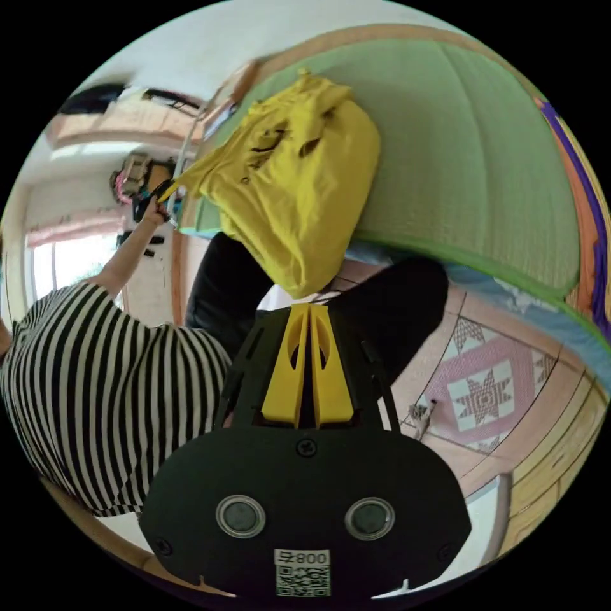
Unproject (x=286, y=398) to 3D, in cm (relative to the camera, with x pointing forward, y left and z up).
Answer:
(6.4, 0.9, -3.5)

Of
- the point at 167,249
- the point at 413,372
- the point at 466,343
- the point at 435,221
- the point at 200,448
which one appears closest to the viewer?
the point at 200,448

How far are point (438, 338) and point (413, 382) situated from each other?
249 millimetres

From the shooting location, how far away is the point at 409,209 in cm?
20.6

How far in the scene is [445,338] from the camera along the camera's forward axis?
2.094 ft

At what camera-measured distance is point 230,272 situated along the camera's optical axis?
1.407 ft

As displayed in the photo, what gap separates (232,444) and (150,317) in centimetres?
363.3

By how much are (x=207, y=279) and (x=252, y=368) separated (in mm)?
442

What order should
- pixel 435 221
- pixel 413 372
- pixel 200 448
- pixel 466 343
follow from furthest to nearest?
pixel 413 372
pixel 466 343
pixel 435 221
pixel 200 448

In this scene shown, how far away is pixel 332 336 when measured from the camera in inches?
3.62

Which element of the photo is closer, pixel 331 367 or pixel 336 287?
pixel 331 367

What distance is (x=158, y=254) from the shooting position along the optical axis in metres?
2.212

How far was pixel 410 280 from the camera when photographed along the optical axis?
0.228 meters

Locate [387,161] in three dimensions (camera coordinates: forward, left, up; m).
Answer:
(0.202, -0.123, 0.228)

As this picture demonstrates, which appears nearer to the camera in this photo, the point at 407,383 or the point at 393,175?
the point at 393,175

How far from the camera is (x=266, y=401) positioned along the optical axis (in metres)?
0.062

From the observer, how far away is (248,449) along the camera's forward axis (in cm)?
4.2

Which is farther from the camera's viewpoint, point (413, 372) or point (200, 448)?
point (413, 372)

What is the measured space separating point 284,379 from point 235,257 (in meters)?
0.446

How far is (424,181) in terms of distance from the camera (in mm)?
182

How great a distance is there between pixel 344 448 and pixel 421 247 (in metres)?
0.256

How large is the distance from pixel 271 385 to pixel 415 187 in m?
0.293

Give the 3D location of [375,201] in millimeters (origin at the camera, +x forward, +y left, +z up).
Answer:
(234, -103, 166)
